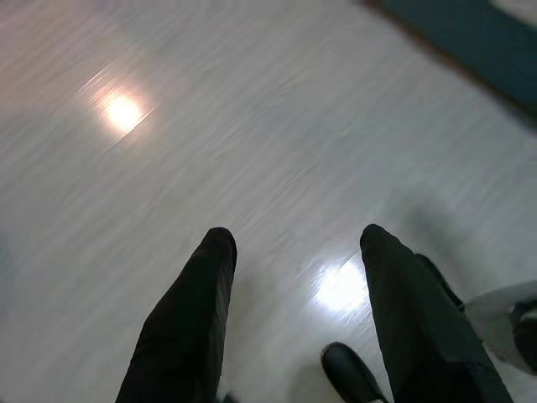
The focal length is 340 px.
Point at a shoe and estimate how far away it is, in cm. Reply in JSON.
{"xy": [349, 375], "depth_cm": 53.1}
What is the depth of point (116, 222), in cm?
72.0
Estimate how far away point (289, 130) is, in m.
0.703
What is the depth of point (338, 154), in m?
0.667
